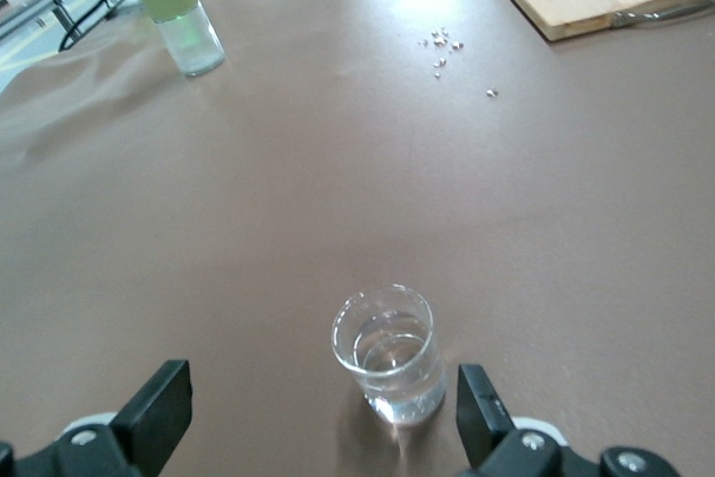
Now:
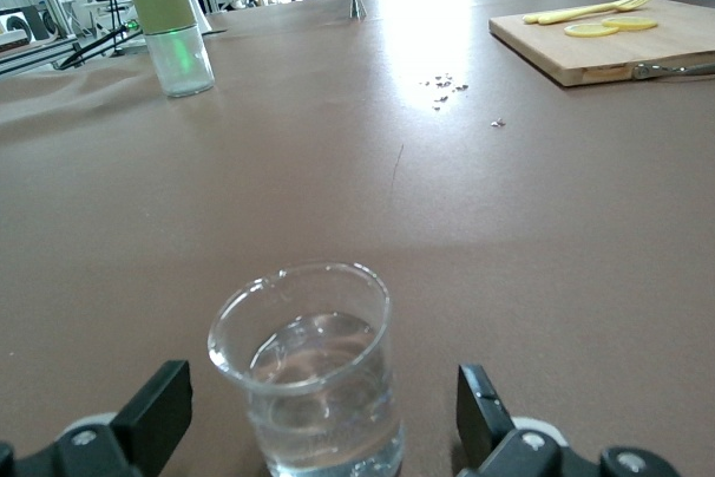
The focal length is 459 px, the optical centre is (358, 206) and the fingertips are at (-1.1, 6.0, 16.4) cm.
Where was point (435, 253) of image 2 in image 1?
[451, 235]
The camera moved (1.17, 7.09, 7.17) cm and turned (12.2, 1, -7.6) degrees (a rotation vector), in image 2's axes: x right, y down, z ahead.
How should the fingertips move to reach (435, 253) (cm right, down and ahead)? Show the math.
In image 1: (451, 235)
Lens distortion: small
Without the rotation = (451, 235) rotated by (-12.2, -1, 7.6) degrees = (435, 348)
Parallax in y = 348 − 253 = 95 px
Pixels from centre = 348 − 206 = 142 px
Depth = (focal length × move down − pixels from centre × move ahead) / parallax = (459 × 7.09 − 142 × 7.17) / 95 = (3254.31 − 1018.14) / 95 = 2236.17 / 95 = 23.5 cm
Right of the camera = (x − centre x) × depth / focal length = (435 − 358) × 23.5 / 459 = 3.9 cm
Down from the camera = (y − centre y) × depth / focal length = (253 − 206) × 23.5 / 459 = 2.4 cm
From the fingertips = (right, down, depth) − fingertips = (3.9, 2.4, 23.5) − (-1.1, 6.0, 16.4) = (5.0, -3.6, 7.1) cm
If I closed now, would that point be between the fingertips? no
